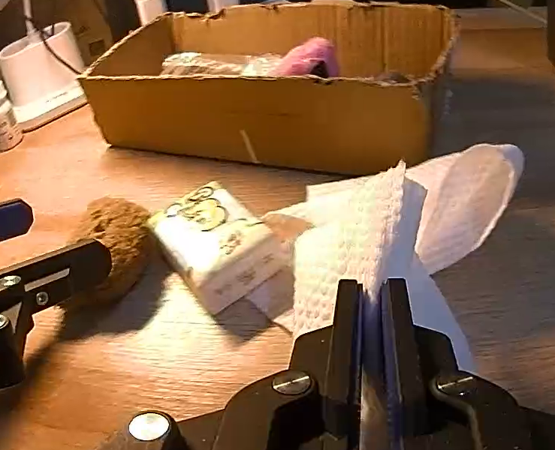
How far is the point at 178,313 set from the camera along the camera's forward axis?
0.738 feet

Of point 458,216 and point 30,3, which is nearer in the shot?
point 458,216

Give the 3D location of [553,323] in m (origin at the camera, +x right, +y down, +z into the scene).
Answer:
(0.116, 0.046, 0.171)

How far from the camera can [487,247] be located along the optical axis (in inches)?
8.34

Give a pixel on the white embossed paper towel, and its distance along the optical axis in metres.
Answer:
[369, 235], 0.135 metres

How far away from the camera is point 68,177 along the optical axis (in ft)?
1.12

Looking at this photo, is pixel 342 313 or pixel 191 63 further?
pixel 191 63

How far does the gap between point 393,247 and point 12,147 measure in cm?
41.8

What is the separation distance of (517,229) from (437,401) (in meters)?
0.17

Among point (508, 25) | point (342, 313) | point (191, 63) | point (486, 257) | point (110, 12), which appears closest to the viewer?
point (342, 313)

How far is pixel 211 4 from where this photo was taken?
477mm

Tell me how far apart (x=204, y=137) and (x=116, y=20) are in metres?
0.35

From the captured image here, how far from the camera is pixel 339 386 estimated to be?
0.08 metres

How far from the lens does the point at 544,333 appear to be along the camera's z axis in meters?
0.17

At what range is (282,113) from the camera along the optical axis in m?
0.25

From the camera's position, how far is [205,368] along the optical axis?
0.20 meters

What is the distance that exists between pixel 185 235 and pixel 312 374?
0.15m

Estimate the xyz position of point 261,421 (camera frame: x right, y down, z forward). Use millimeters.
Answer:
(-4, 32, 71)
